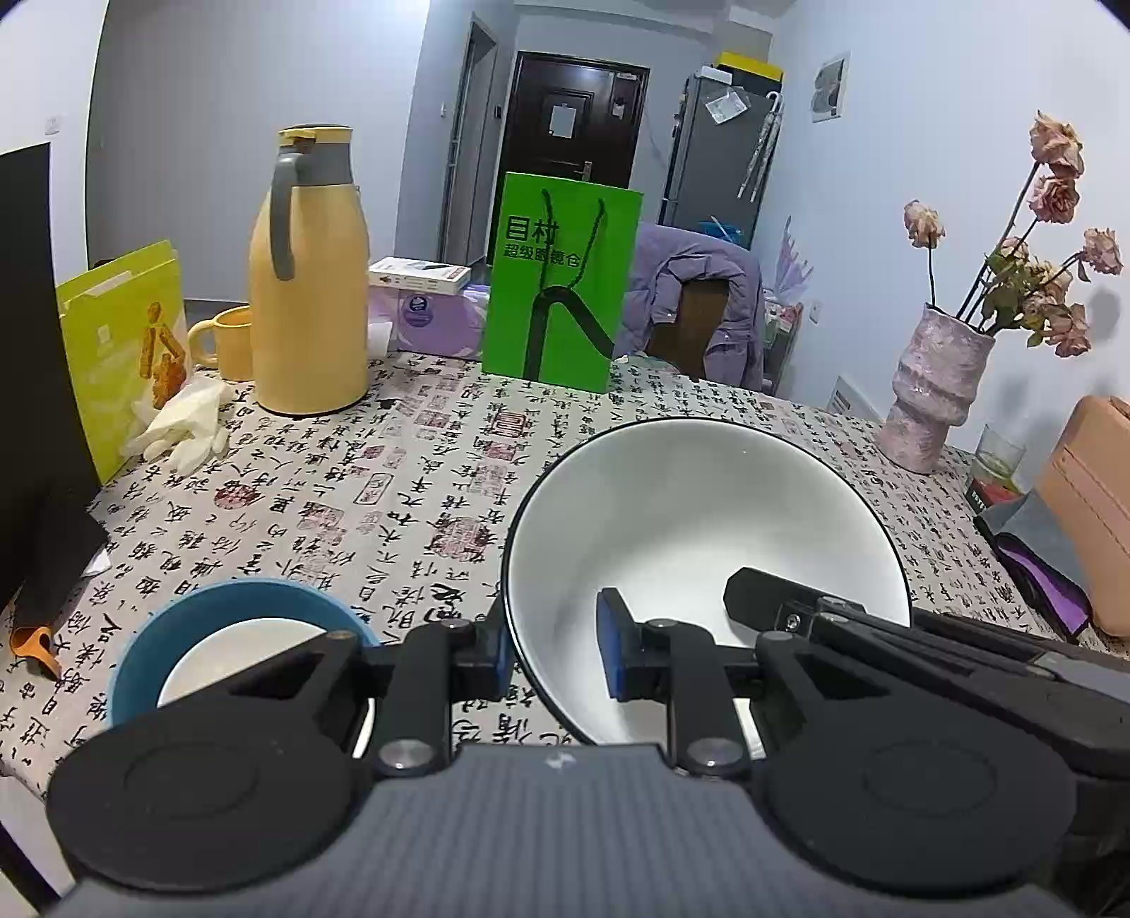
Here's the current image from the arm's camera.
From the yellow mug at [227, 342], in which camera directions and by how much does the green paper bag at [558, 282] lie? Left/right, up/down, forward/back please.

Right: 42.8 centimetres, up: 7.5 centimetres and forward: 7.7 centimetres.

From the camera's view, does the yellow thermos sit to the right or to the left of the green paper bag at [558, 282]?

Left.

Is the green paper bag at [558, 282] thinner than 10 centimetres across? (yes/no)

No.

